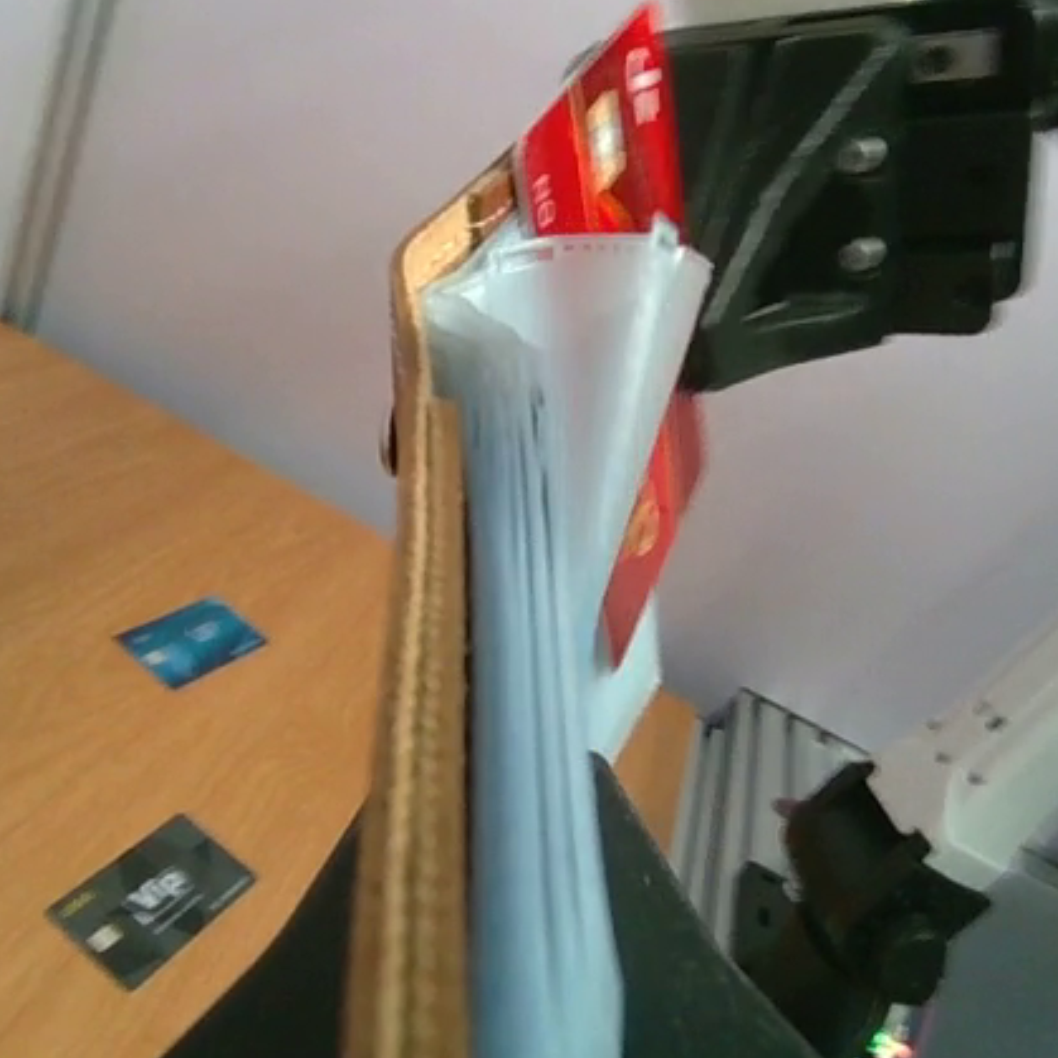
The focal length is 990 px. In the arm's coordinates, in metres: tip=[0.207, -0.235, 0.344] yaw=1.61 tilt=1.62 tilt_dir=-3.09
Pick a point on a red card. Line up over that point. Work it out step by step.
Red card: at (602, 172)
Spot straight below the gripper: below the image
Offset right in the image: about -0.007 m
Offset up in the image: about 0.059 m
Image right, in the arm's axes = (cos(yaw), sin(yaw)) = (cos(1.61), sin(1.61)) = (-0.039, 0.999)
Image up, in the arm's axes = (-sin(yaw), cos(yaw)) = (-0.999, -0.039)
Move = offset right * image right + offset up * image up = -0.007 * (-0.039, 0.999) + 0.059 * (-0.999, -0.039) = (-0.059, -0.009) m
Target = tip + move = (0.207, -0.235) + (-0.059, -0.009) = (0.148, -0.244) m
Length of the move = sqrt((-0.059)^2 + (-0.009)^2) = 0.060 m
Lined up before moving (within 0.02 m)? 0.060 >= 0.02, so no
